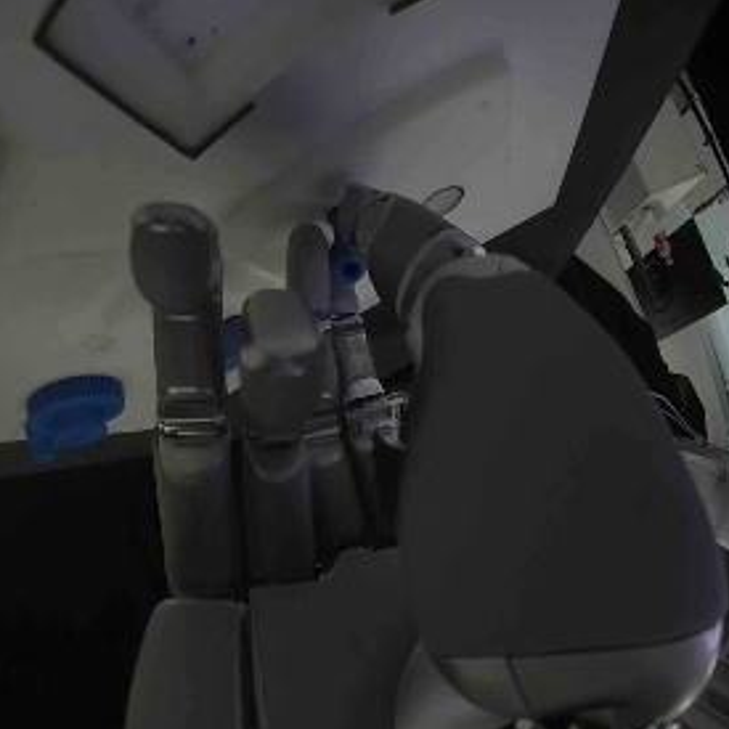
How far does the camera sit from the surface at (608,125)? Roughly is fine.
6 inches
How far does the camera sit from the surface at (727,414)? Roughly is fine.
91 inches
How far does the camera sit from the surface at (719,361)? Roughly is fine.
91 inches
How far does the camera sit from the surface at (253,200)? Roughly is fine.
5 inches
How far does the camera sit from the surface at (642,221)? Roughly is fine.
46 inches
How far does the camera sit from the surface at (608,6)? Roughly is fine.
3 inches
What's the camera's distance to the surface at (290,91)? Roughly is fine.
3 inches
